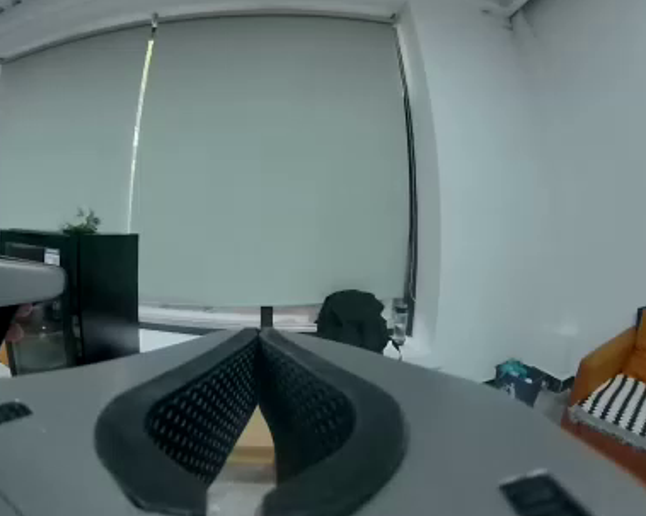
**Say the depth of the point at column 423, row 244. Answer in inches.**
61.6 in, roughly.

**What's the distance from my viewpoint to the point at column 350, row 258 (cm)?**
Estimated at 155.8 cm.

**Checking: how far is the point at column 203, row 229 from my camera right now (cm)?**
133.9 cm.

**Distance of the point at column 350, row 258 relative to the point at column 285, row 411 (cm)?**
approx 147.3 cm

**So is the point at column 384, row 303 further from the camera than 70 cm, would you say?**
yes

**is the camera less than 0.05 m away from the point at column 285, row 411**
no

